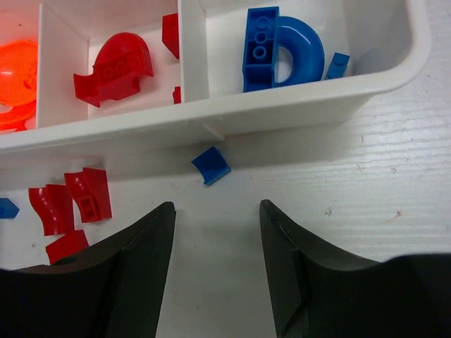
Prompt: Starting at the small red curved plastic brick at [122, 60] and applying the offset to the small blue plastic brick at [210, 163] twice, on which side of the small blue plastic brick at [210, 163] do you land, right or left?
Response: Right.

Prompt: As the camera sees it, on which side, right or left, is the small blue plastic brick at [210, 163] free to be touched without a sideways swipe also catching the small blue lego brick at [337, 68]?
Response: Left.

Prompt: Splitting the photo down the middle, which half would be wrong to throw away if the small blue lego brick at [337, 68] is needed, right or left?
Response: Right.

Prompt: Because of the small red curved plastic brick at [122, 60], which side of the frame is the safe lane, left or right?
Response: Right.

